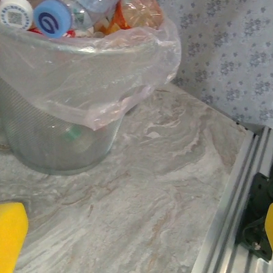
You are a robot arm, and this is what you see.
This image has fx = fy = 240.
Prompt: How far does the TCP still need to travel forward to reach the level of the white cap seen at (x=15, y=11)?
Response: About 0.179 m.

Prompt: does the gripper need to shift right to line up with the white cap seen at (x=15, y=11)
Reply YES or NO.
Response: NO.

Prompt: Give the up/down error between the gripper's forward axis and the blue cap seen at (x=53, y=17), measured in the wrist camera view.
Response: Up: 0.068 m.

